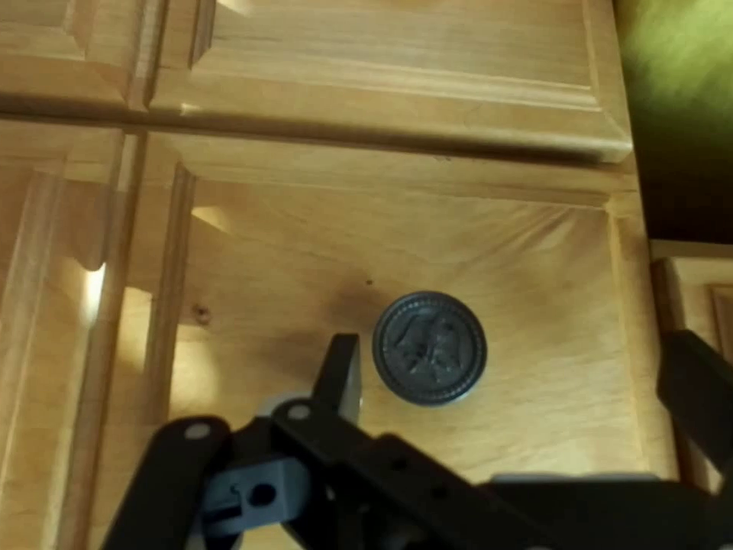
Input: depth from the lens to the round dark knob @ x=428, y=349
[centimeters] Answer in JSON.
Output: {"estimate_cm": 15}
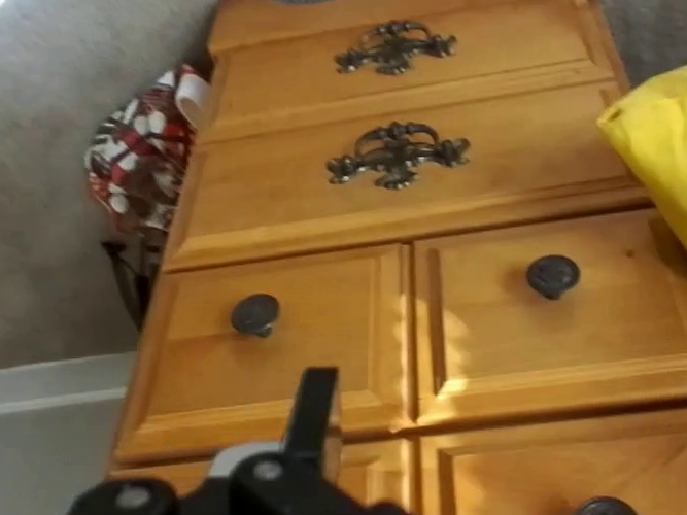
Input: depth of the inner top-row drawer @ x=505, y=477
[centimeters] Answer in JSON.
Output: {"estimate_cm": 37}
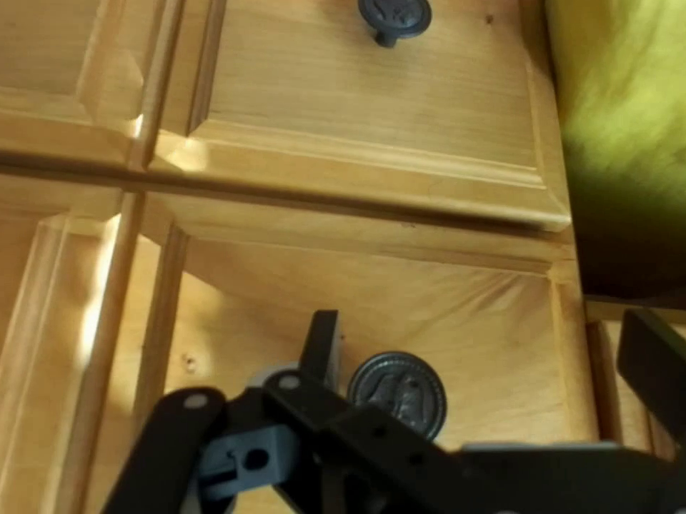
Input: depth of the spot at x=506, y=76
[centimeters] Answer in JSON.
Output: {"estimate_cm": 24}
